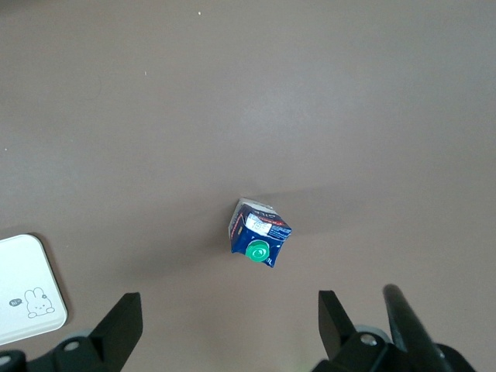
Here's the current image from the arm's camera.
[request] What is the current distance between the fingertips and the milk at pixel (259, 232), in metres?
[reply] 0.27
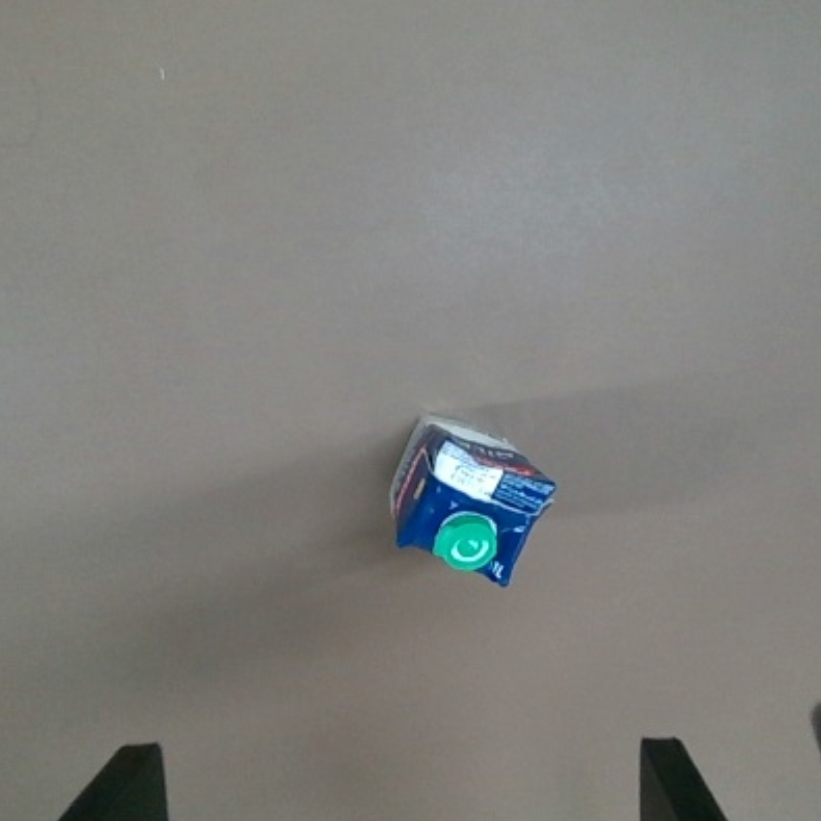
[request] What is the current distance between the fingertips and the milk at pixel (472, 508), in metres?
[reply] 0.28
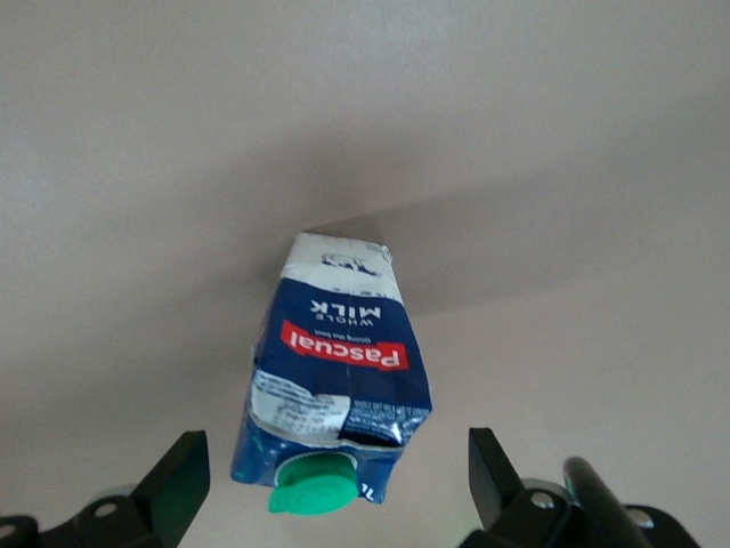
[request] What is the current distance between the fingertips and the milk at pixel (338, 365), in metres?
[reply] 0.03
